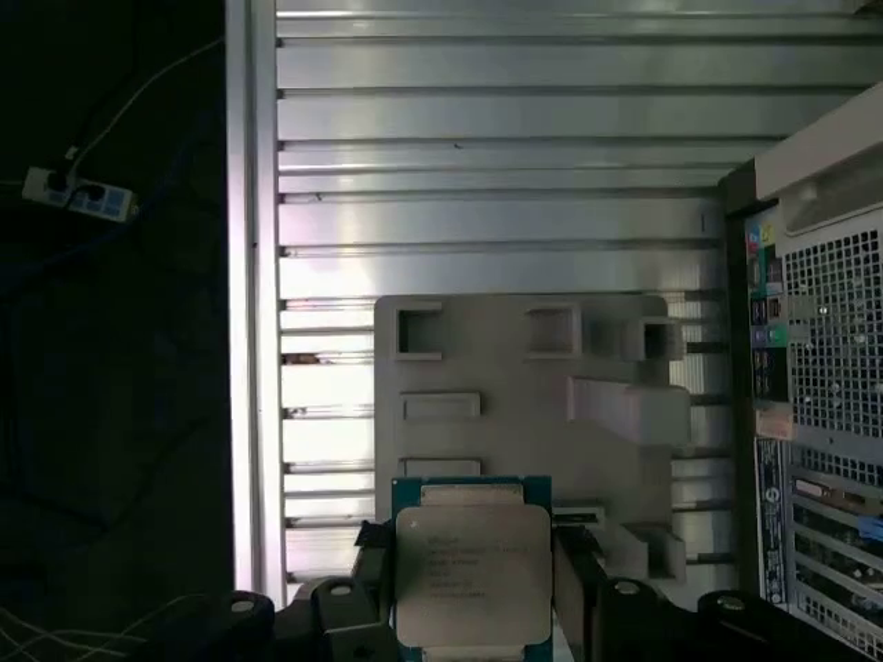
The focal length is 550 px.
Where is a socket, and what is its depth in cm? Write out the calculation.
Position in the image: (115, 207)
Endpoints: (26, 181), (134, 208)
Size in pixels = sqrt((134 - 26)^2 + (208 - 181)^2) = 111 px
Real size ≈ 23.9 cm
Depth = focal length * real size / size in pixels = 550 * 23.9 / 111 = 118.4 cm
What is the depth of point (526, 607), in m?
0.142
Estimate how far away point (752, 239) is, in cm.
38.6
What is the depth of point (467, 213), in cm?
40.6
